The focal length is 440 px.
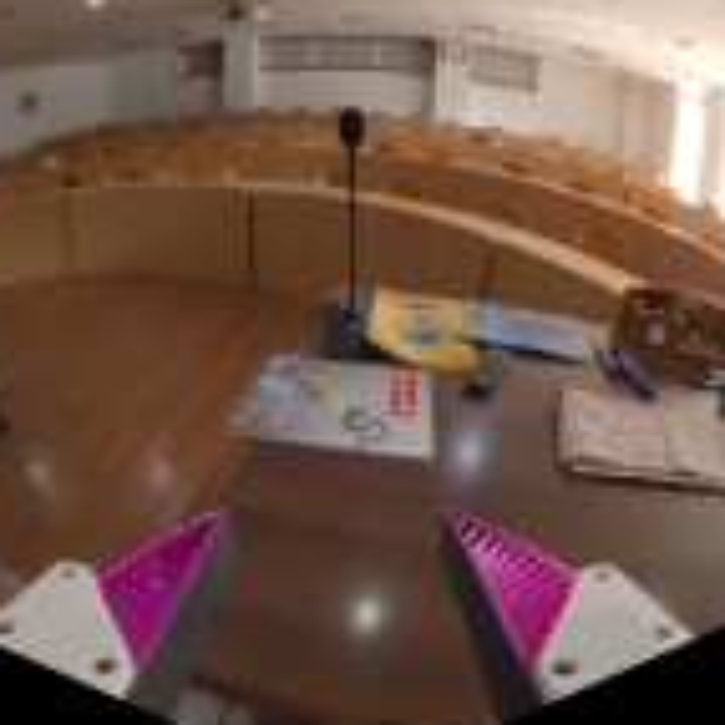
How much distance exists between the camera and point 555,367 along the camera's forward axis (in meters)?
0.788

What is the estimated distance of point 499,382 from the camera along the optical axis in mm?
735

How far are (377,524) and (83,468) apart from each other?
5.352 ft

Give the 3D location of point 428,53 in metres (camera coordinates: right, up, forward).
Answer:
(1.140, 4.986, 5.858)

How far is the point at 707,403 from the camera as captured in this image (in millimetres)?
705

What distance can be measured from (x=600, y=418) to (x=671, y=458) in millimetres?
144

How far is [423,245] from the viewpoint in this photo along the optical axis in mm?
2353

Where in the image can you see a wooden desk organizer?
(692, 332)

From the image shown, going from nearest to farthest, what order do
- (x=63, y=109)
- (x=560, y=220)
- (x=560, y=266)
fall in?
1. (x=560, y=266)
2. (x=560, y=220)
3. (x=63, y=109)

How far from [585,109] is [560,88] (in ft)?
1.749

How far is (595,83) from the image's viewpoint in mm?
5398

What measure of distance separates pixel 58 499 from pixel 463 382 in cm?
162.3

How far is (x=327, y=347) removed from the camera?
0.770 m

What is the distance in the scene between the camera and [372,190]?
3.592 metres

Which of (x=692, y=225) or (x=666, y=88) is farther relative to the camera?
(x=666, y=88)

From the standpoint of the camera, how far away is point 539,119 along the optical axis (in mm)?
5956

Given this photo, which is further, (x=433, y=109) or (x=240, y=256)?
(x=433, y=109)

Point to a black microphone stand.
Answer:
(352, 210)

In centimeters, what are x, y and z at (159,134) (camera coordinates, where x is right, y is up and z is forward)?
(-257.9, 292.6, 472.1)
